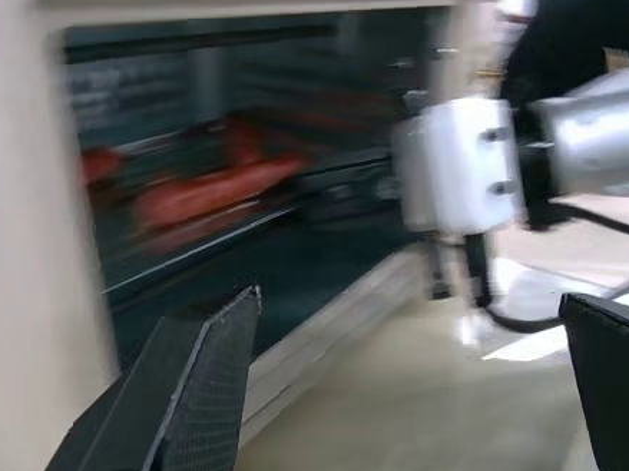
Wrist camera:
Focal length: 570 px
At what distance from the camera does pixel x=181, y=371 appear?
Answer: 0.069 m
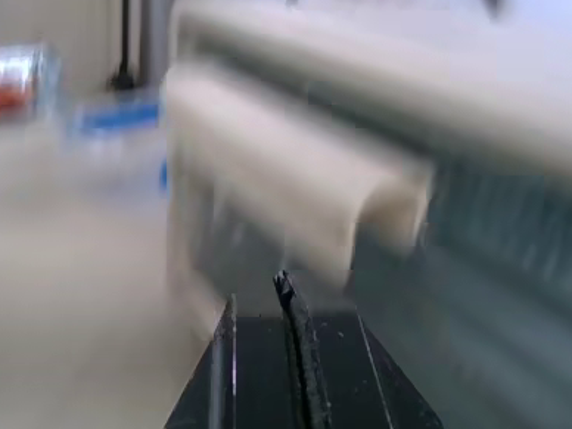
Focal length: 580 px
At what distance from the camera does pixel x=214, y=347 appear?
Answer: 0.074 m
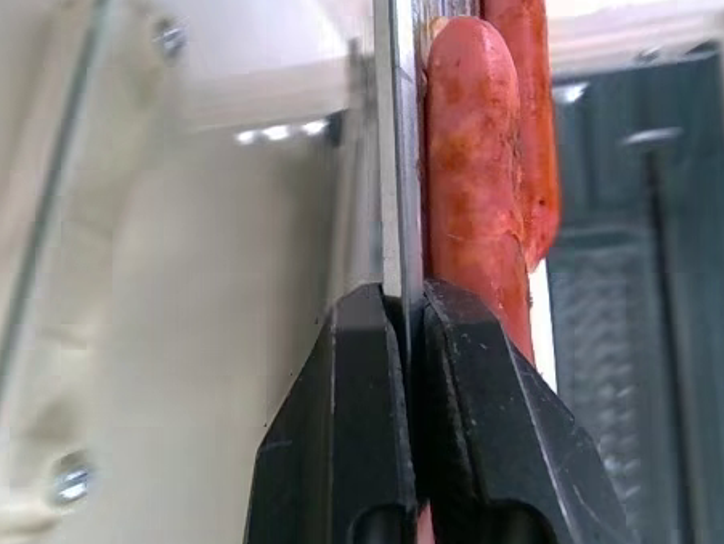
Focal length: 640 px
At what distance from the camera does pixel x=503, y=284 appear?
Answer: 0.099 m
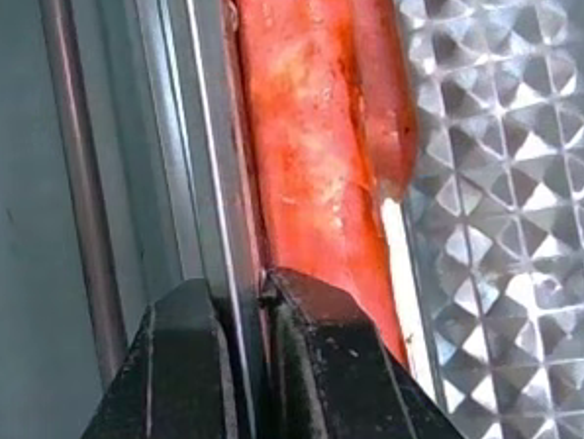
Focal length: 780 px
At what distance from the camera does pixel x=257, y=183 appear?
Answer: 0.100 m
